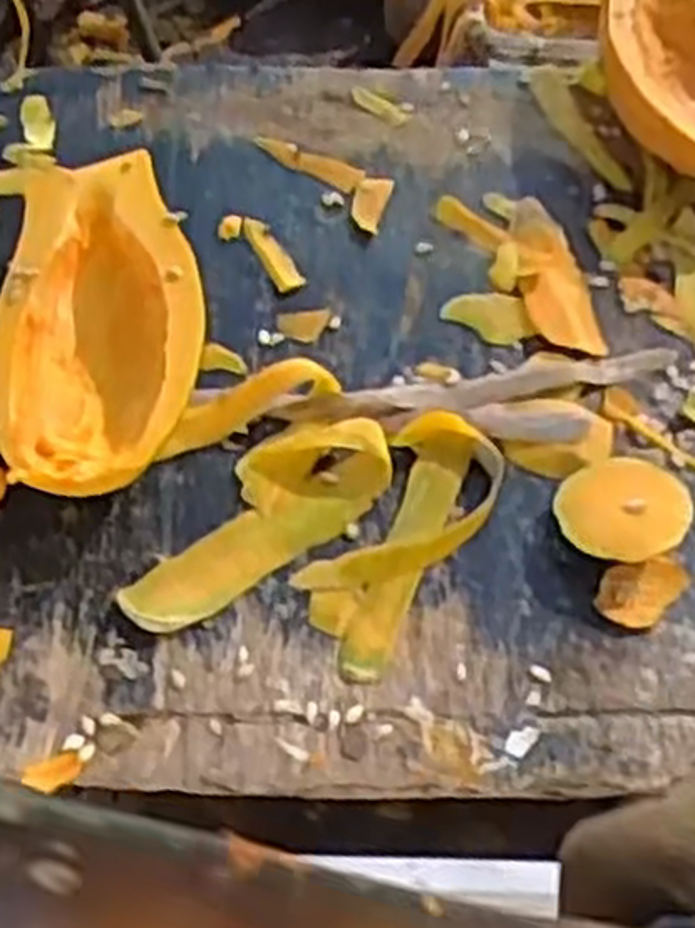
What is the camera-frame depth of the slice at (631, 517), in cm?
73.6
